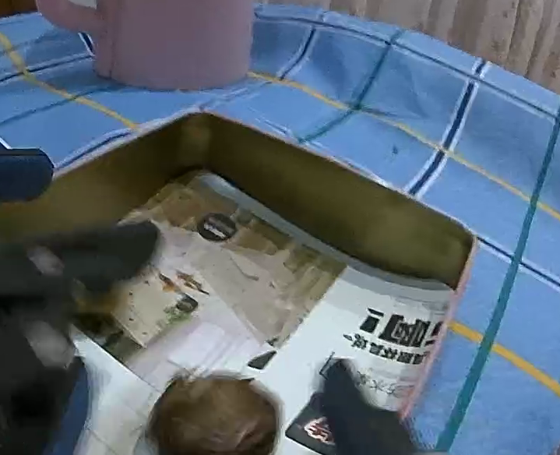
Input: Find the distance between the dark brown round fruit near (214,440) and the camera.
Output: Roughly 4.7 in.
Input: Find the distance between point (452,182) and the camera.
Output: Roughly 12.3 in.
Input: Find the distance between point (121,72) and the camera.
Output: Roughly 13.9 in.
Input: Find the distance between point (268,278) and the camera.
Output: Roughly 8.2 in.
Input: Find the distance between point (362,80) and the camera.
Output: Roughly 15.1 in.
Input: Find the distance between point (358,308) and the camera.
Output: Roughly 7.9 in.
